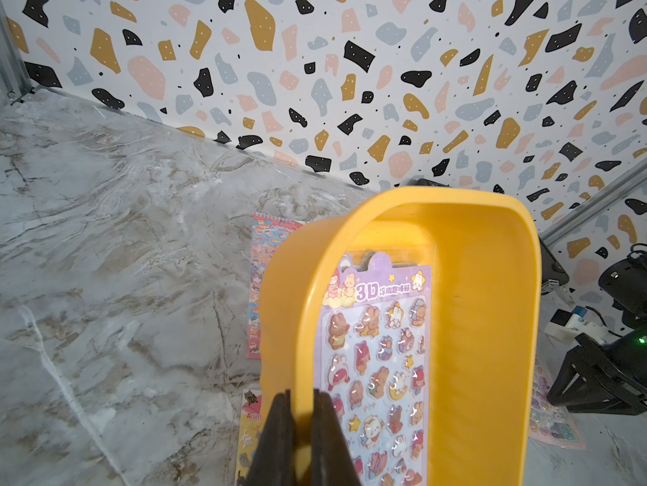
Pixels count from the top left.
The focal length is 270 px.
The distance from the camera to the spot at pixel (516, 349) is one hundred sixty-four millimetres.
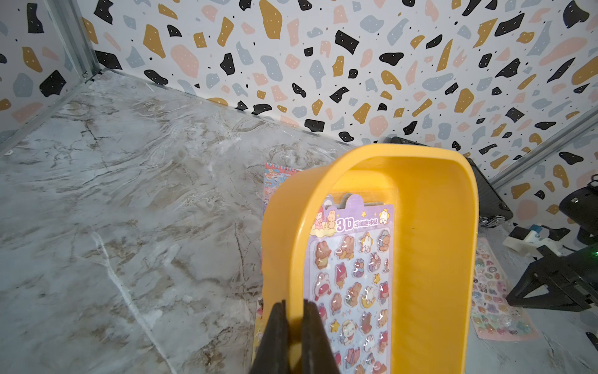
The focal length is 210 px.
The distance from the camera to the spot at pixel (457, 304) is one hundred fifty-nine millimetres.
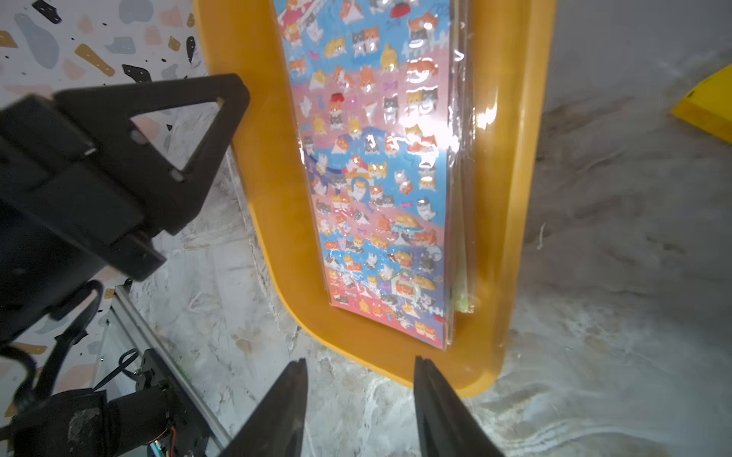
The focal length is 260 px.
The distance from the camera to the spot at pixel (462, 421) is sixty-five millimetres.
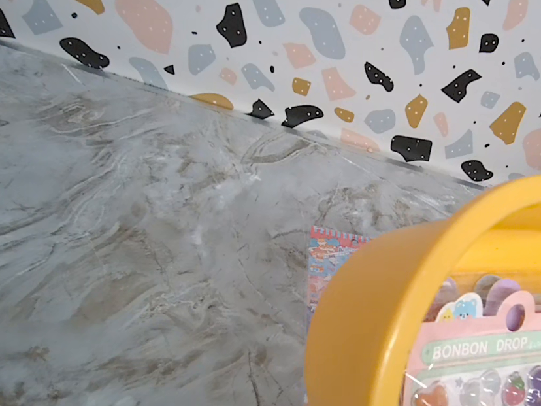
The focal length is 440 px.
The distance from the camera to the spot at pixel (468, 297) is one hundred thirty-nine millimetres.
